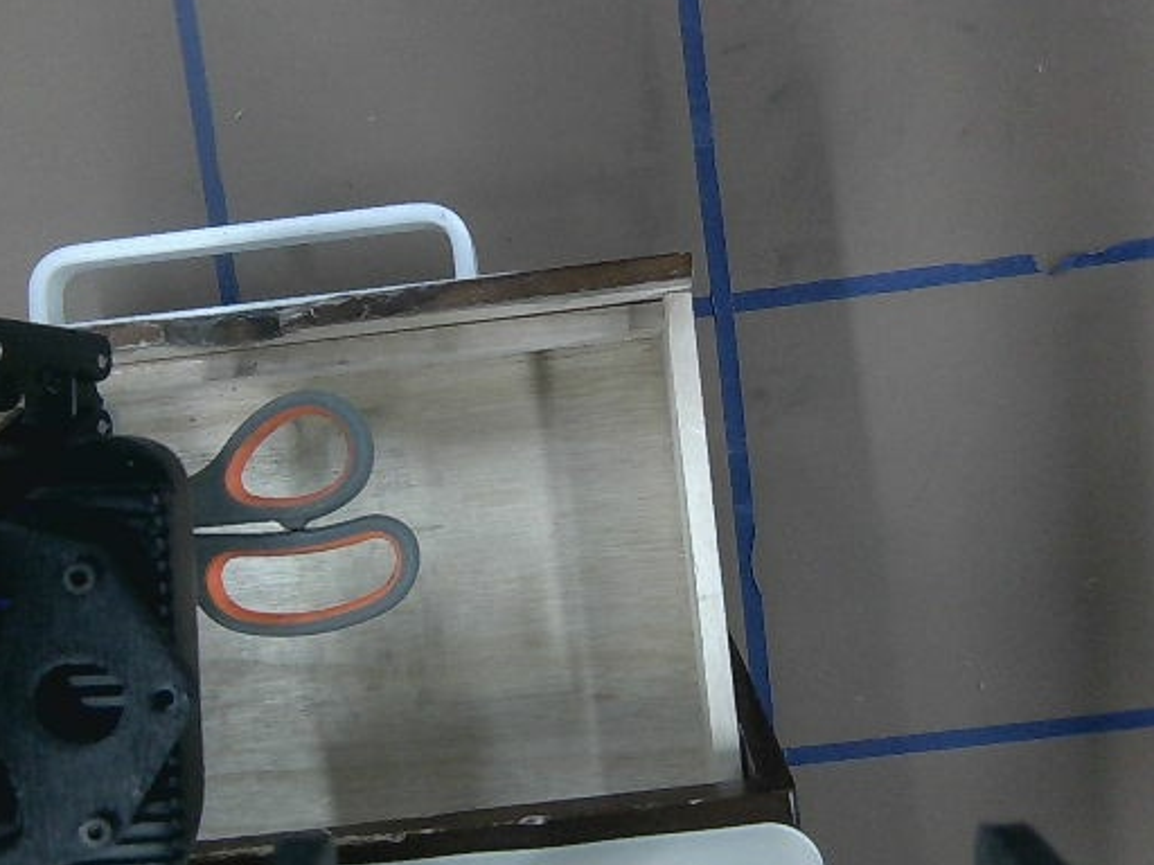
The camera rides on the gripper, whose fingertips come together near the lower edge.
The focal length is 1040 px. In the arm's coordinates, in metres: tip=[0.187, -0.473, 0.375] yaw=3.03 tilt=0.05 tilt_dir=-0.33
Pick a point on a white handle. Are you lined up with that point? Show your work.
White handle: at (73, 260)
Where the gripper would land: (633, 560)
Gap right in the picture ≈ -0.211 m
Gap up in the picture ≈ 0.120 m
Picture right, in the arm's axes = (cos(yaw), sin(yaw)) = (cos(3.03), sin(3.03)) = (-0.994, 0.111)
Picture up, in the arm's axes = (-sin(yaw), cos(yaw)) = (-0.111, -0.994)
Move = gap right · picture right + gap up · picture up = -0.211 · (-0.994, 0.111) + 0.120 · (-0.111, -0.994) = (0.196, -0.143) m
Goal = tip + move = (0.187, -0.473) + (0.196, -0.143) = (0.383, -0.616) m
Distance to move = √(0.196² + (-0.143)²) = 0.243 m
Lined up (within 0.02 m)? 0.243 ≥ 0.02, so no
